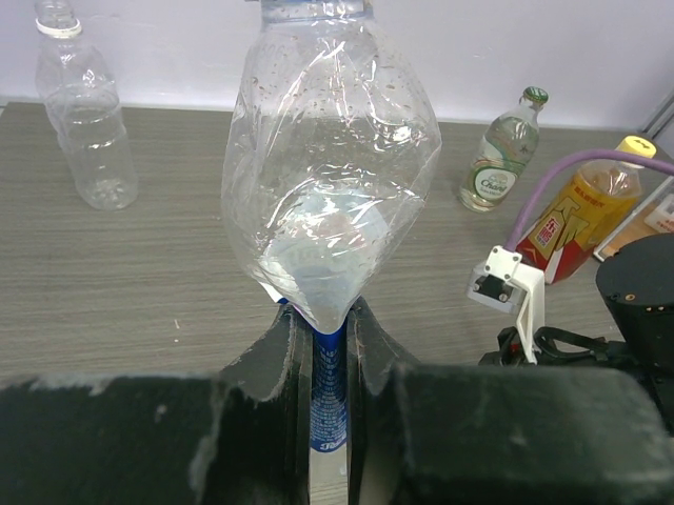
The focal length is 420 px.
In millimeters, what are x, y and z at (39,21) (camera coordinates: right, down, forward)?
(-240, -188, 330)

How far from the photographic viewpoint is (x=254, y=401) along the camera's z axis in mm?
42

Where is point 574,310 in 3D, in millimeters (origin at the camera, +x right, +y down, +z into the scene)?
(279, 66, 483)

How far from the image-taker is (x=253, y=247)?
0.104 m

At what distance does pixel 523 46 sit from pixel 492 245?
0.369 meters

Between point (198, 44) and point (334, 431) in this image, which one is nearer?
point (334, 431)

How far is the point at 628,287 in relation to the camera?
20.8 centimetres

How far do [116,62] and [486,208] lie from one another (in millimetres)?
559

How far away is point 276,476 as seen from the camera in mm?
62

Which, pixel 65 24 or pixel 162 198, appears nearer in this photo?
pixel 65 24

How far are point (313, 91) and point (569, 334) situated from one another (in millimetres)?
277

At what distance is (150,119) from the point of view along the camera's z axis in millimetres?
582

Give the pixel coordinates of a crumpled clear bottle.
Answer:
[332, 179]

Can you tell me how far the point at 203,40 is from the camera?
58.0cm

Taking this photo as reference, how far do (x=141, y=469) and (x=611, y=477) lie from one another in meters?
0.034

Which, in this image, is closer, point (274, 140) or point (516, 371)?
point (516, 371)

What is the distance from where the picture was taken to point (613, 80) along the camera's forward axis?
2.448 feet

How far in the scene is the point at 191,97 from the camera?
635 mm
